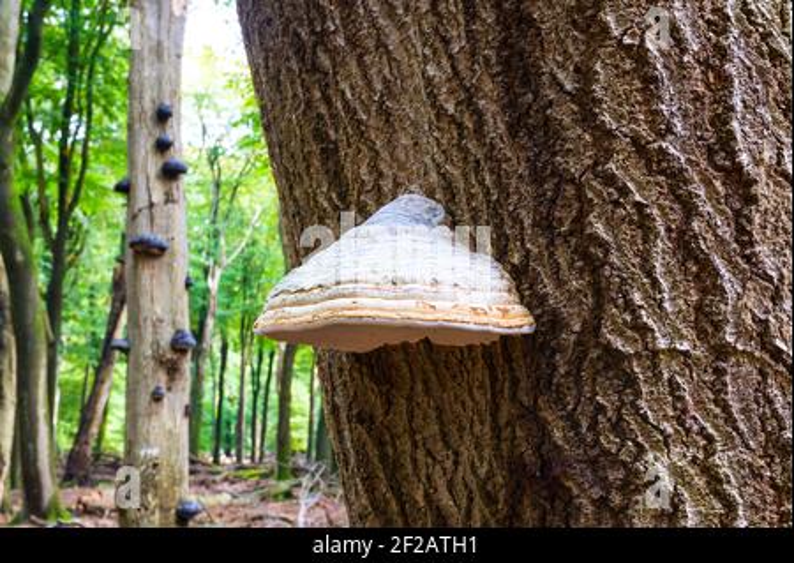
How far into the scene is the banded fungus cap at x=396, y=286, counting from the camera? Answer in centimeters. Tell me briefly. Looks like 96.3 centimeters.
